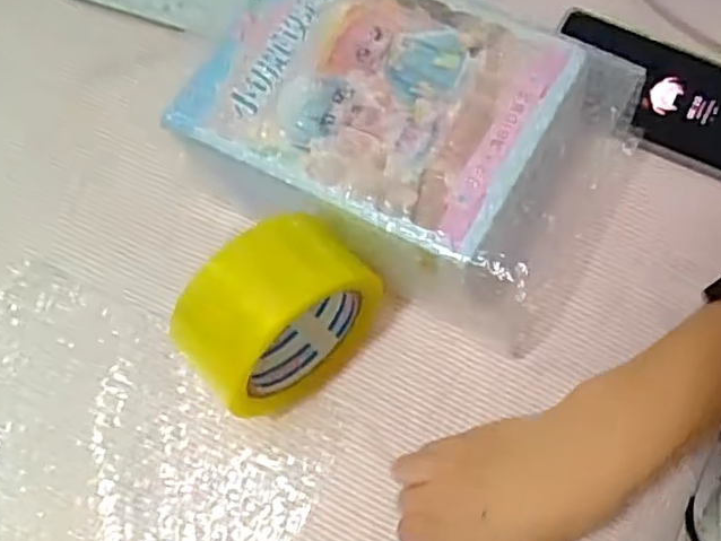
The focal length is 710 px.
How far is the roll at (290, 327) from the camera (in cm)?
40.4
